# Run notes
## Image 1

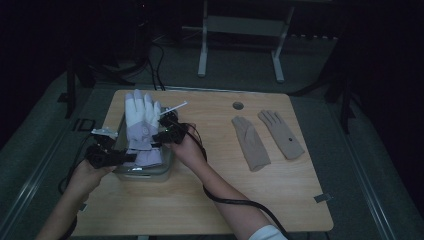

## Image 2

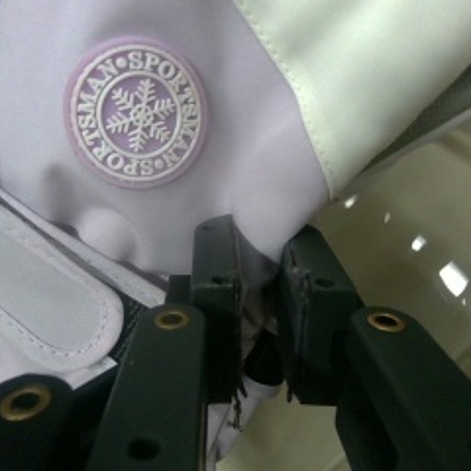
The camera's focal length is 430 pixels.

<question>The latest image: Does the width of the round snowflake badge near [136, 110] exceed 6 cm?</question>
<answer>nope</answer>
